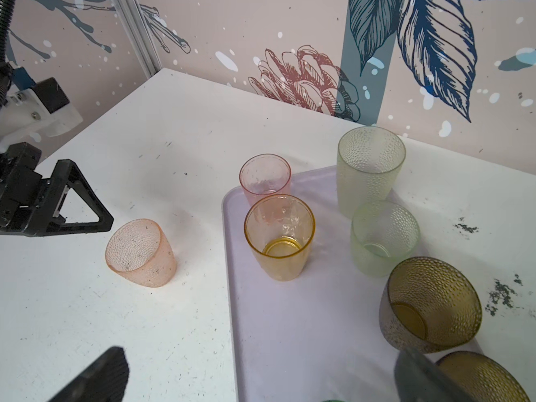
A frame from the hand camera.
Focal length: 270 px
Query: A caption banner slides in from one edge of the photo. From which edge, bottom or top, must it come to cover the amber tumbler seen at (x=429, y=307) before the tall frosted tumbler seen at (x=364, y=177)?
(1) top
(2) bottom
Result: 2
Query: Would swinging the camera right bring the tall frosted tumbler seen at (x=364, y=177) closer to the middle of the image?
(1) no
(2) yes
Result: 2
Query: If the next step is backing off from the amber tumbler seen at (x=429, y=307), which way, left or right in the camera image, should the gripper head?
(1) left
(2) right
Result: 1
